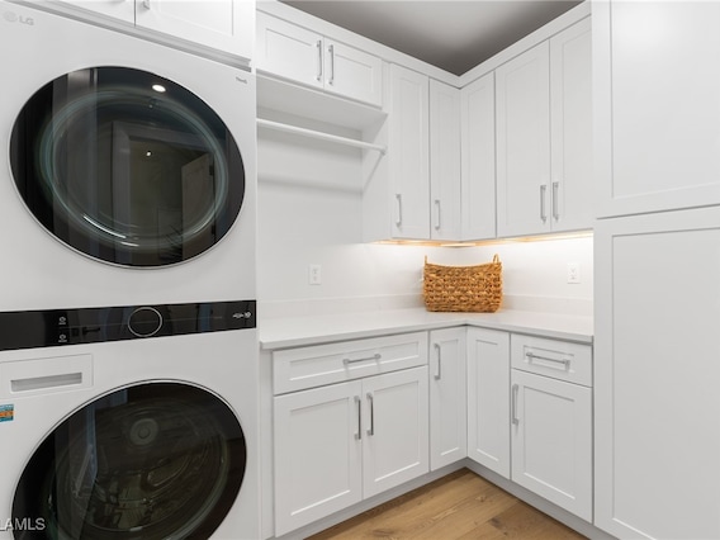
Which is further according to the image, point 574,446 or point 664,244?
point 574,446

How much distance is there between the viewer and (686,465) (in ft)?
4.21

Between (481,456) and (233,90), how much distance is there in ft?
6.79

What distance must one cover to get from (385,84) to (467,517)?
226 cm

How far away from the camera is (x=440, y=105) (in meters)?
2.35

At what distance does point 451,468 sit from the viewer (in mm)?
2145

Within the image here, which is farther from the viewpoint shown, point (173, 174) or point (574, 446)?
point (574, 446)

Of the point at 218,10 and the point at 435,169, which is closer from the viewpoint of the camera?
the point at 218,10

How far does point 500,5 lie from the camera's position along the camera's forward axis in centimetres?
202

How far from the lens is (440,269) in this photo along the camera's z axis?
247cm

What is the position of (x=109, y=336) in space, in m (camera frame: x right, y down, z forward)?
(-0.71, 0.19, 1.08)

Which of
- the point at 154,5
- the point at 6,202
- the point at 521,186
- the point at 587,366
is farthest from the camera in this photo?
the point at 521,186

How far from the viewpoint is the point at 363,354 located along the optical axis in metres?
1.73

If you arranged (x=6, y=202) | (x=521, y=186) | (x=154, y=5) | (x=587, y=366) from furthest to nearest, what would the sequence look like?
(x=521, y=186)
(x=587, y=366)
(x=154, y=5)
(x=6, y=202)

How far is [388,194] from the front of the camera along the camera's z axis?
219 cm

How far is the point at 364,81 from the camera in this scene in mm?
2033

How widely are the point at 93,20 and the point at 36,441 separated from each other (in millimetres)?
1199

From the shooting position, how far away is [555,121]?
1937 millimetres

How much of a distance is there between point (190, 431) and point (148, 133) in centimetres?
92

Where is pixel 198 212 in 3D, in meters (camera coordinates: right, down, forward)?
(-0.51, -0.18, 1.20)

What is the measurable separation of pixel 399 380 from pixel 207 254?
1099 mm

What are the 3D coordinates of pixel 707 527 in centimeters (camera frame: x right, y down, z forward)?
(115, 85, 124)

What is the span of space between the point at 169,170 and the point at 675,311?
5.71 feet
